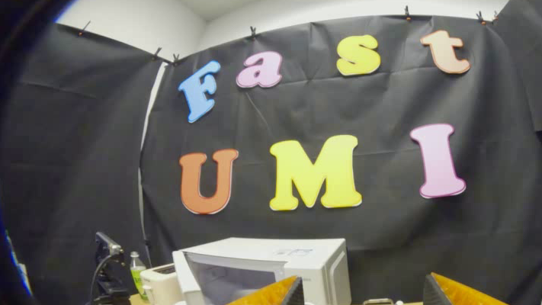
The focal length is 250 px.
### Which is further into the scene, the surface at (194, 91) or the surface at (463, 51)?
The surface at (194, 91)

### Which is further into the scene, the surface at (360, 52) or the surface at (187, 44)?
The surface at (187, 44)

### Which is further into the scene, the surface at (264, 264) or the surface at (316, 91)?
The surface at (316, 91)

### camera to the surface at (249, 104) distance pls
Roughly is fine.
102cm

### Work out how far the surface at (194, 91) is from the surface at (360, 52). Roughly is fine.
78cm

